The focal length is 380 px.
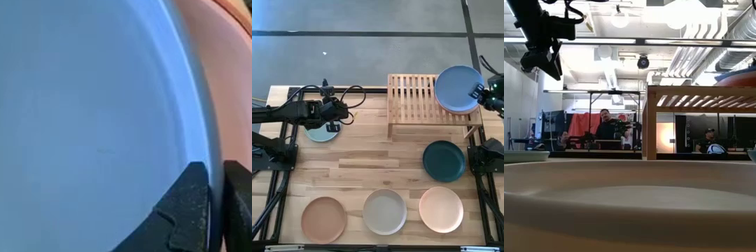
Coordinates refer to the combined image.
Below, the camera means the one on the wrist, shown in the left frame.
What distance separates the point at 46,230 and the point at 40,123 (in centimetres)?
4.6

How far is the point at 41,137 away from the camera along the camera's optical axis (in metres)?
0.169

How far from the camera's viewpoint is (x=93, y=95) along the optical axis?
0.478 ft

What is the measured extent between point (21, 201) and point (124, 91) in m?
0.078

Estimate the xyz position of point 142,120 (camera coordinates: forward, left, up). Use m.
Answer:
(0.131, -0.006, 0.002)

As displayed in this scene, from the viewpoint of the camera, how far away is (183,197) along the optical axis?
0.262 feet

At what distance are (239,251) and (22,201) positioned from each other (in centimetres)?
12.1

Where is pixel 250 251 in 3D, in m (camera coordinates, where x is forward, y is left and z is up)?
(0.072, -0.024, -0.024)

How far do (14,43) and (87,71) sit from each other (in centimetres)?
4.3

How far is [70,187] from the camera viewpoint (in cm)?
16.1

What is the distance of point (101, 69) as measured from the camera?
0.461 feet

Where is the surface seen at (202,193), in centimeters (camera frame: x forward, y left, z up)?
(8.2, -1.7, -1.5)

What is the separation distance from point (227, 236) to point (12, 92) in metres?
0.122

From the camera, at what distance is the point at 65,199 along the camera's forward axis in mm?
163

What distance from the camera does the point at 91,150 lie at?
15.1cm

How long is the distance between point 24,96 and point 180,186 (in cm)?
10.4

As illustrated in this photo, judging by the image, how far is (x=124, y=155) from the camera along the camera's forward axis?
0.140 metres

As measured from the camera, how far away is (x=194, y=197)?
8.0cm
